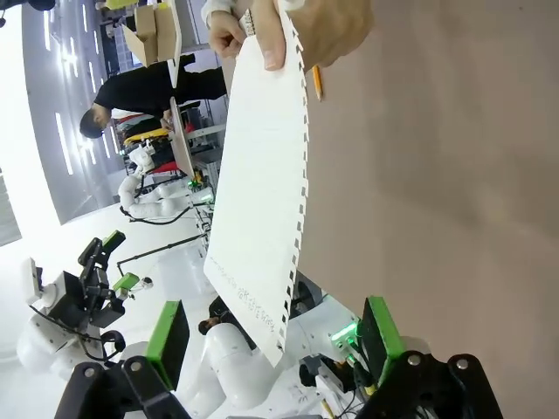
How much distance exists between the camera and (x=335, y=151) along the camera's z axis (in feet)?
1.36

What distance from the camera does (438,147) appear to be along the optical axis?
0.833 feet

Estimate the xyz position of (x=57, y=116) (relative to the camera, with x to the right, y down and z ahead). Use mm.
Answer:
(-2970, -1327, 3363)

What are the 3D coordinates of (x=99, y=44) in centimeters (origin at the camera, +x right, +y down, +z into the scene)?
(-349.7, -333.2, 481.5)

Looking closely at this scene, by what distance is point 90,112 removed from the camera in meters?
1.79

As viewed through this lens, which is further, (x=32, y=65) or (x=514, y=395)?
(x=32, y=65)

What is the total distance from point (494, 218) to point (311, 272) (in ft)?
1.45

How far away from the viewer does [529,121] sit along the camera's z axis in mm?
164

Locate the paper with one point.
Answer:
(262, 193)

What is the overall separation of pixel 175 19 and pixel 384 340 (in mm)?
1410

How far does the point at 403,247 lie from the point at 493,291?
0.12 metres

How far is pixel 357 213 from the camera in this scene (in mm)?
411

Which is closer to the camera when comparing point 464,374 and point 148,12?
point 464,374

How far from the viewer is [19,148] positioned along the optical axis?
2662 millimetres

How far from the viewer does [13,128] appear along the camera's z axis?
8.404 ft

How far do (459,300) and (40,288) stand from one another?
0.54 metres

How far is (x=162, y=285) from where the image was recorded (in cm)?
295.0

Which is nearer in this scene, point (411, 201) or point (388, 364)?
point (388, 364)
